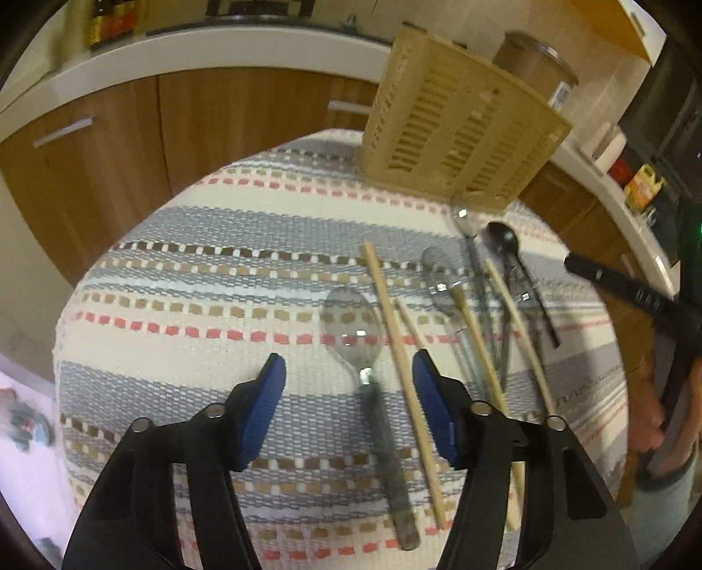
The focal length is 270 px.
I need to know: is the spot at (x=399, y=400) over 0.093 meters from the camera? yes
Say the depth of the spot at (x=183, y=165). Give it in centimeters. 31.6 centimeters
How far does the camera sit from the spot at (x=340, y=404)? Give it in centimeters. 13.7 centimeters
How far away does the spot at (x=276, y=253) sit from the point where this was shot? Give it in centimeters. 17.2 centimeters
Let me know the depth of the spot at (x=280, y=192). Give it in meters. 0.201 meters
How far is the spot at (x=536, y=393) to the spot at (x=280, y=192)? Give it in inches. 10.4 inches
